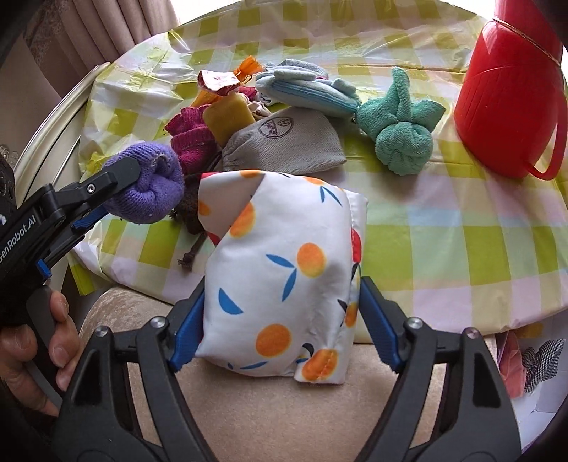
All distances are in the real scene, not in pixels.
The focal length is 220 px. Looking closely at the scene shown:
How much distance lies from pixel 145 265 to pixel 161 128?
0.281m

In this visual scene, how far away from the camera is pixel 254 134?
0.622ft

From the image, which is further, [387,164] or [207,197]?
[387,164]

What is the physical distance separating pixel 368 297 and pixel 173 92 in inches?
19.43

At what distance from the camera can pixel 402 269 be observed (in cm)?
15.0

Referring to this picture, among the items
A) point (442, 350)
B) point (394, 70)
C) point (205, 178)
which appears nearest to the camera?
point (442, 350)

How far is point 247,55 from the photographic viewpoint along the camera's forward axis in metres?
0.377

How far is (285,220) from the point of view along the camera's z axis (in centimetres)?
9.1

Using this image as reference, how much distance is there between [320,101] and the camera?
0.179 m

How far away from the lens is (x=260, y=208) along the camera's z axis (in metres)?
0.091

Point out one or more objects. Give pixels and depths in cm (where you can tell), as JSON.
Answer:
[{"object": "table", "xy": [462, 249], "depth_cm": 14.2}, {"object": "red plastic jug", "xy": [511, 103]}, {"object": "beige cushion", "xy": [284, 402]}]

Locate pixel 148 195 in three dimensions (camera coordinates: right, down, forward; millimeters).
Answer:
(-83, -15, 113)

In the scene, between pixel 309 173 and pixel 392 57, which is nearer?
pixel 309 173

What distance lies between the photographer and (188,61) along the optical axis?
14.92 inches

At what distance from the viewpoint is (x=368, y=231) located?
171mm

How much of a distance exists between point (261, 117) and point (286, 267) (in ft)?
0.699

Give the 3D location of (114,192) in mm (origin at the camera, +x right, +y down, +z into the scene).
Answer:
(-103, -17, 101)

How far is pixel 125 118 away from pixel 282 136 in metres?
0.358
